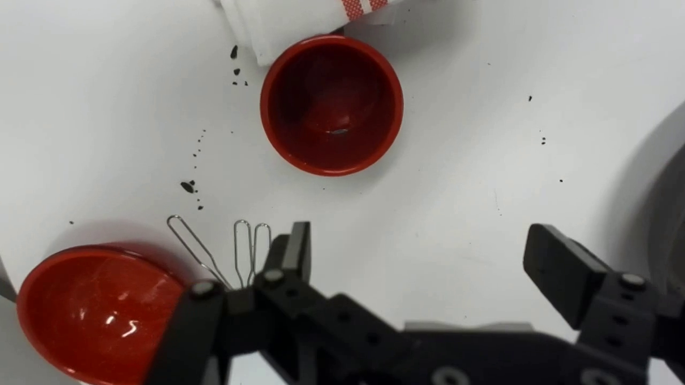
Side to side, the width of the red cup is about 9.2 cm.
The red cup sits 32.6 cm from the camera.
The 3D distance between the red cup located at (x=332, y=105) and the folded towel located at (x=289, y=24) comes to 8.9 cm.
